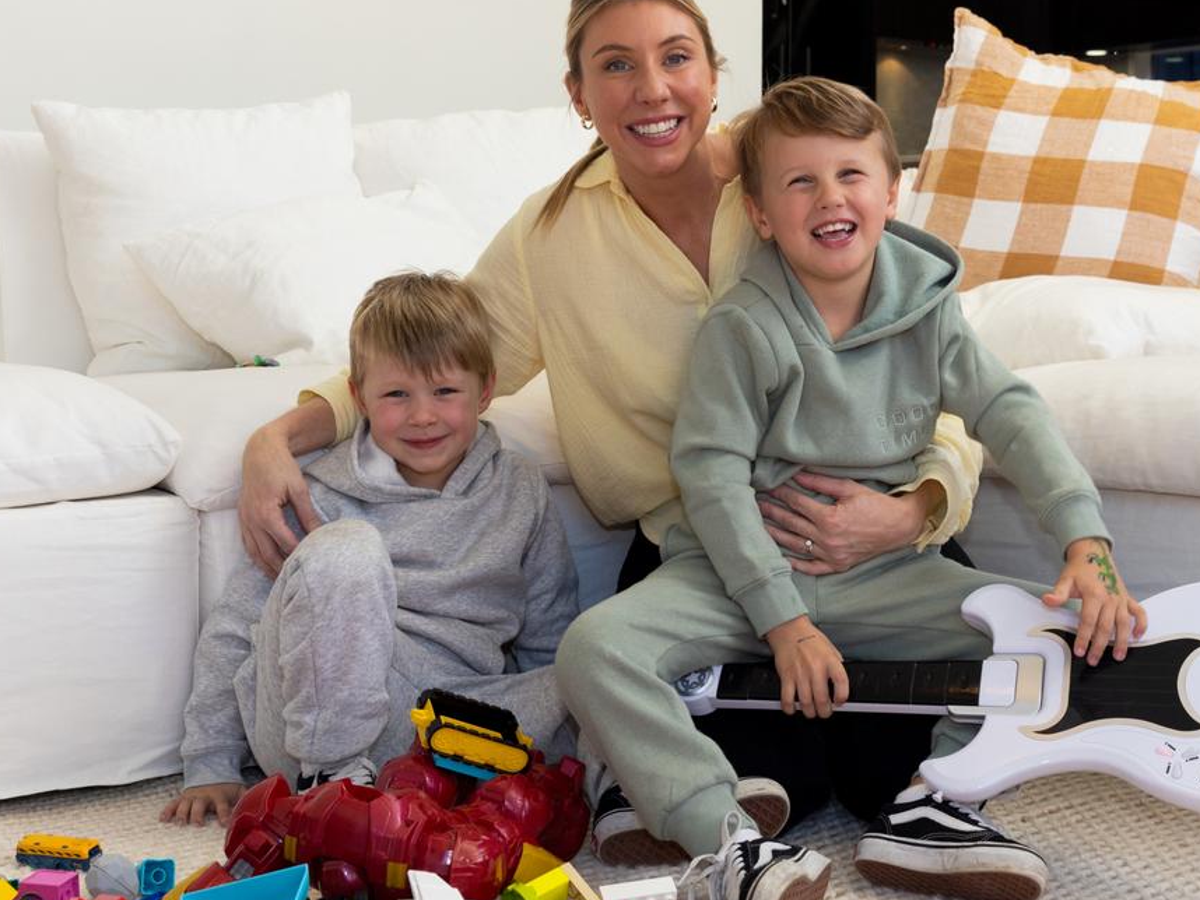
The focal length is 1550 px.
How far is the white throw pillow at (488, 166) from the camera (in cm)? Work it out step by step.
Opposite edges: (354, 156), (592, 139)
True span ≈ 35.9 cm
Span in pixels = √((592 - 354)² + (156 - 139)²) = 239 px
Distance from the camera = focal length × true span / span in pixels = 1550 × 35.9 / 239 = 232.8 cm
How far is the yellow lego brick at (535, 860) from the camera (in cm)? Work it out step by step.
Opposite edges: (521, 850), (564, 863)
True span ≈ 3.6 cm
Span in pixels = √((564 - 521)² + (863 - 850)²) = 45 px
Distance from the camera = focal length × true span / span in pixels = 1550 × 3.6 / 45 = 124.0 cm
